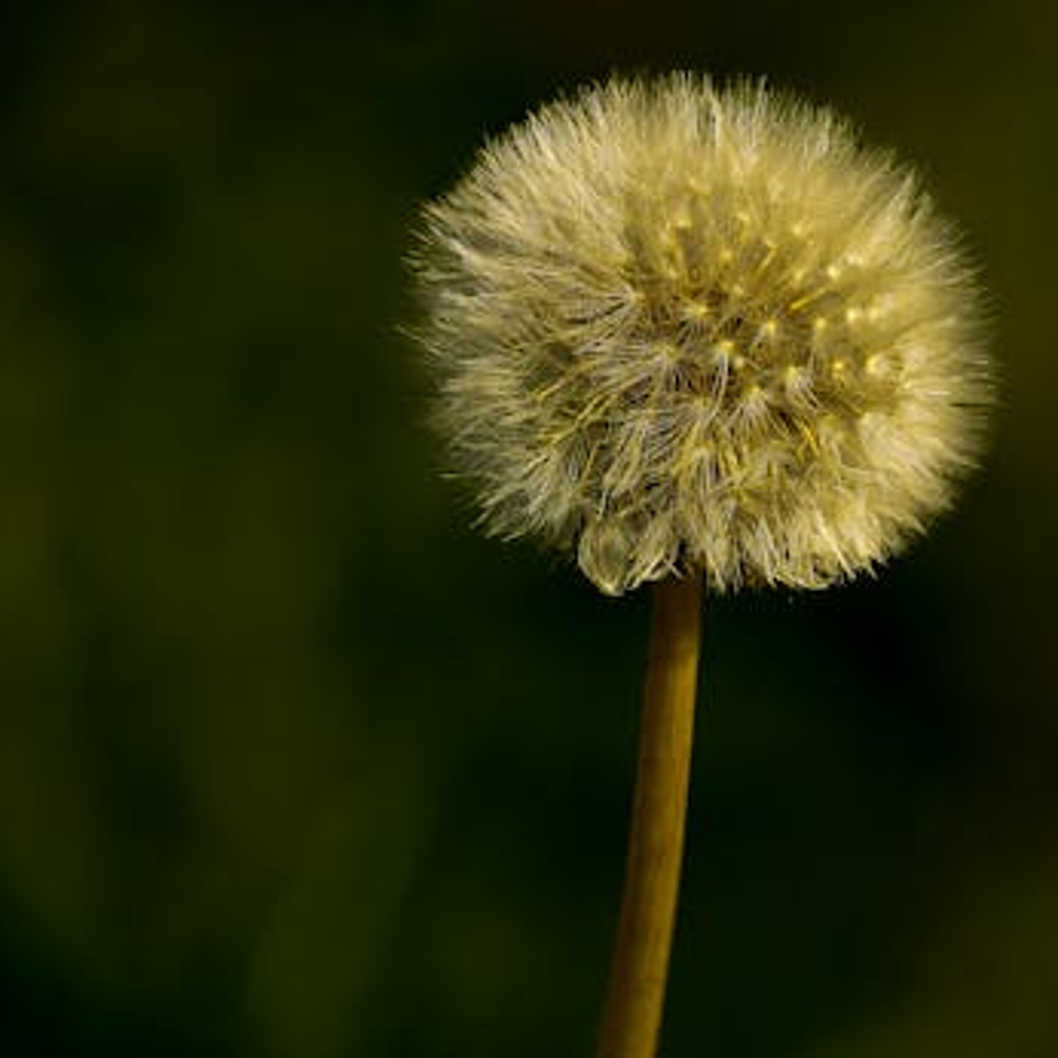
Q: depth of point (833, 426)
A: approximately 22.2 centimeters
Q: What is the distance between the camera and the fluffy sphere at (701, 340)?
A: approximately 22.0 centimeters
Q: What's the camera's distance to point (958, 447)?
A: approximately 23.2 centimeters
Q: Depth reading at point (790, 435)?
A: approximately 22.2 centimeters
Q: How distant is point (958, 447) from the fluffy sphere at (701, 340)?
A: approximately 2.5 centimeters
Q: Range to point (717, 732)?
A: approximately 29.3 centimeters
